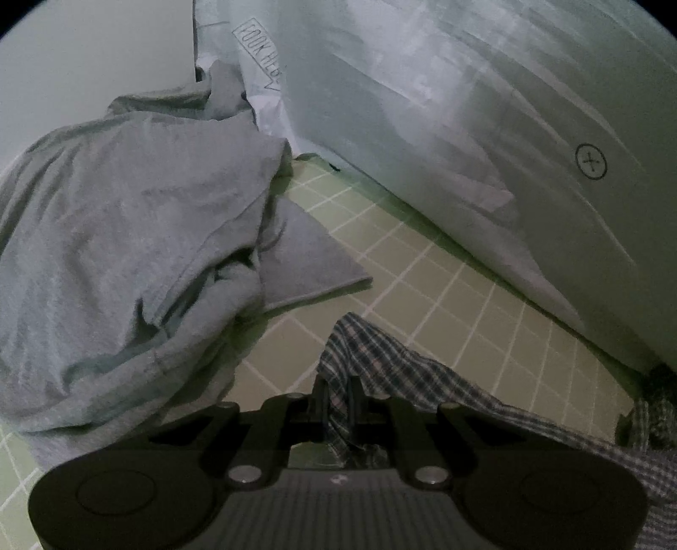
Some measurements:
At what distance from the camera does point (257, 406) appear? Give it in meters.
0.180 meters
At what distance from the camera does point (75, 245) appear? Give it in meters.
0.164 meters
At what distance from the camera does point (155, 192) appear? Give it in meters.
0.213 meters
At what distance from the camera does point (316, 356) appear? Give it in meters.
0.210 meters
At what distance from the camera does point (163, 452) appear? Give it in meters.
0.060 meters
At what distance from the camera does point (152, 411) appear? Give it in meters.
0.148 meters
